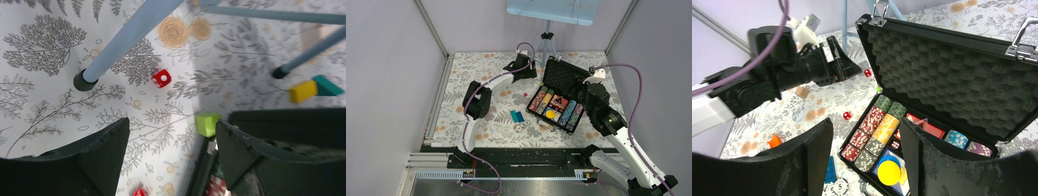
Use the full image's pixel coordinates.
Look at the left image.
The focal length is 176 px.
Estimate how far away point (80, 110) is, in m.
0.190
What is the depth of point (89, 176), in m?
0.080
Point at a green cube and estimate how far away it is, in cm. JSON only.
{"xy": [207, 123], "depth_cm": 21.8}
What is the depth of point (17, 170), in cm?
4.6
